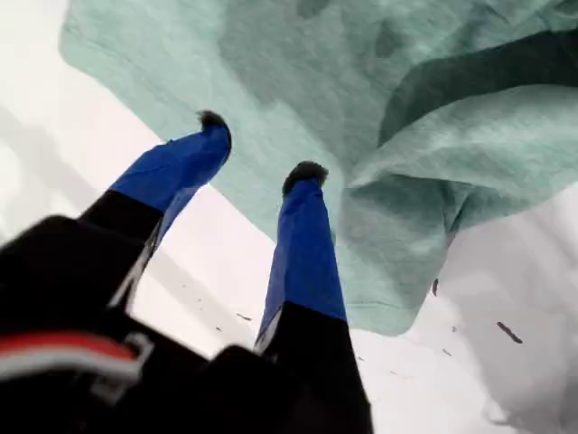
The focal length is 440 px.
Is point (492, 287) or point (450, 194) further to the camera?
point (492, 287)

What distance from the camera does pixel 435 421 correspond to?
29.9 centimetres

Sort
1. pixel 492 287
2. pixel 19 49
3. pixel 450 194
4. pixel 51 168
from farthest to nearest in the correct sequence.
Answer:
pixel 51 168
pixel 19 49
pixel 492 287
pixel 450 194

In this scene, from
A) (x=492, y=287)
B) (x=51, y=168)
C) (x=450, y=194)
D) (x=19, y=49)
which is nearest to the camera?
(x=450, y=194)

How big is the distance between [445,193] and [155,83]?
16.1 cm

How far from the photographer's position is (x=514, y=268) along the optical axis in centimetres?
21.7

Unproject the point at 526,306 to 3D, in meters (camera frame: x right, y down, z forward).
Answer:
(0.121, 0.045, 0.226)

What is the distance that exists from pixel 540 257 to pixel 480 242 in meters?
0.026

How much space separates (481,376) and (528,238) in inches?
3.95

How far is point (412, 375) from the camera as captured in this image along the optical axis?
11.30 inches

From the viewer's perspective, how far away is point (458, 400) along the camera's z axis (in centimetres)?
28.1

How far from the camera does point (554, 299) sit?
0.717 ft

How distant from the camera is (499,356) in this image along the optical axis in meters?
0.249

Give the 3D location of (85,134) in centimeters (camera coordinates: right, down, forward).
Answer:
(-13.2, -5.5, 29.4)

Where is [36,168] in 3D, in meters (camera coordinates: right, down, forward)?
(-0.187, -0.036, 0.334)

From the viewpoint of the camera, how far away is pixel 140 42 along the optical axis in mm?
228

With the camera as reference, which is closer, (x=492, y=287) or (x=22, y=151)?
(x=492, y=287)

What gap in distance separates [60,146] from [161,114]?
102mm

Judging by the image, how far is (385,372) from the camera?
0.967ft

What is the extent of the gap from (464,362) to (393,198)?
0.445 ft

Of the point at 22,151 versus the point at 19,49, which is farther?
the point at 22,151

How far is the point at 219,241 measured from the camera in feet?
0.974

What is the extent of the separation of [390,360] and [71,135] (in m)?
0.258
